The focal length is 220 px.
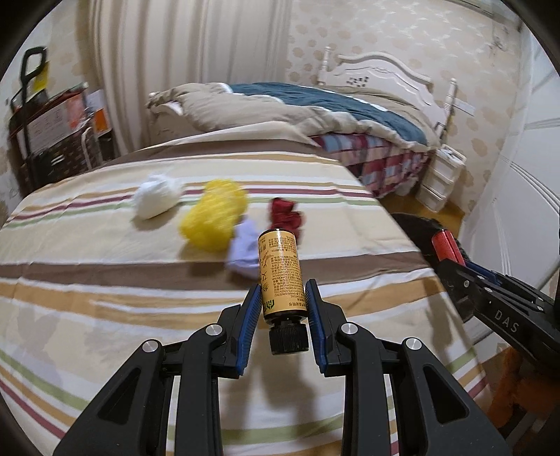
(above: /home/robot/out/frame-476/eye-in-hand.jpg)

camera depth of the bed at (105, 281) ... 5.8 in
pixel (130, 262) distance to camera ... 6.7 in
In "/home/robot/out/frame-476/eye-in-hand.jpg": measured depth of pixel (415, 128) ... 42.3 in
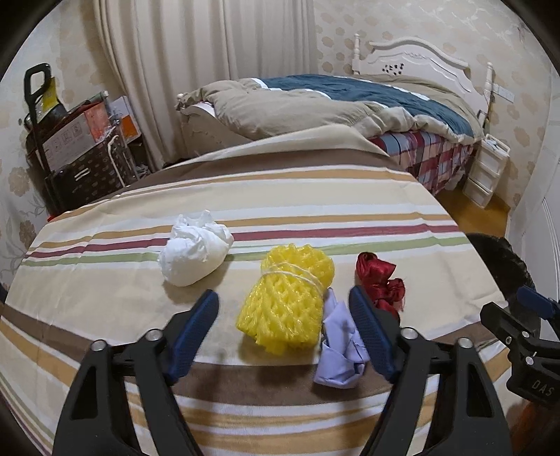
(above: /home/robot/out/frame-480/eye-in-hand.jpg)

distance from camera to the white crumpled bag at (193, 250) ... 5.7 in
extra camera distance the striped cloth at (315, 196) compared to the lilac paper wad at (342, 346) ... 5.2 in
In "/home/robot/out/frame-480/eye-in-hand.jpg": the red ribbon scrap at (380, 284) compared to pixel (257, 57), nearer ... the red ribbon scrap at (380, 284)
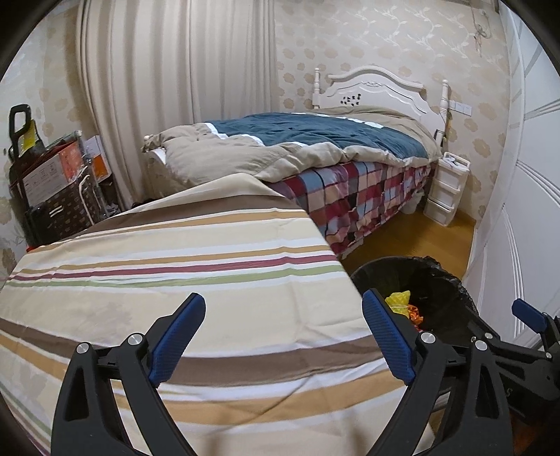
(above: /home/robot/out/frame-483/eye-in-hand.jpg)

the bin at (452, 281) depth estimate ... 12.0 in
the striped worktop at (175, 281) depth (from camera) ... 9.3 in
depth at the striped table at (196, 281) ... 9.3 in
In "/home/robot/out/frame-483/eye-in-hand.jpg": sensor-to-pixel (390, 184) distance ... 36.4 in
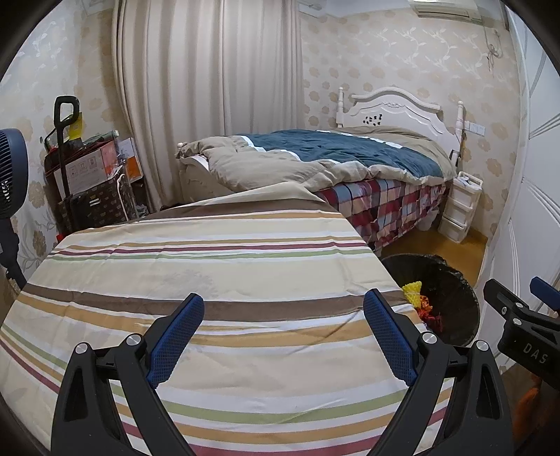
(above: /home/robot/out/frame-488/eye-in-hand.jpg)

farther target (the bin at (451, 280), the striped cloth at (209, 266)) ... the bin
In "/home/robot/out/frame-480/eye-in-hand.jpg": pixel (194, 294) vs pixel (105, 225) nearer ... pixel (194, 294)
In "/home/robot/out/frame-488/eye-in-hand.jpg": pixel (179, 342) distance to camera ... 3.2 in
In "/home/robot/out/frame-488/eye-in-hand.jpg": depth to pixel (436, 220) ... 62.8 in
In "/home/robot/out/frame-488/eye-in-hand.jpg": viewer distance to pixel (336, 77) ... 84.9 in
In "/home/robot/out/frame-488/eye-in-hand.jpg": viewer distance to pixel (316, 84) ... 88.4 in
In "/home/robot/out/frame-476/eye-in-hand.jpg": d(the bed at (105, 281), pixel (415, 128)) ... 62.0 in
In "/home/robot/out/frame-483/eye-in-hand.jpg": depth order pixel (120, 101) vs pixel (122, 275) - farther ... pixel (120, 101)
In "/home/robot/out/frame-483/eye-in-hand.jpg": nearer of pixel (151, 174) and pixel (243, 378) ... pixel (243, 378)
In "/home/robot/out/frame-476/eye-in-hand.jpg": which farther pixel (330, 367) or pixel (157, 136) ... pixel (157, 136)
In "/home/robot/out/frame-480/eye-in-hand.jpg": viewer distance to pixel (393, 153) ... 18.3 in
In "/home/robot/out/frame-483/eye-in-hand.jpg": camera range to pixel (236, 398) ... 5.2 in
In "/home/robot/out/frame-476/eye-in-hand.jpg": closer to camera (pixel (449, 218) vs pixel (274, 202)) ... pixel (274, 202)
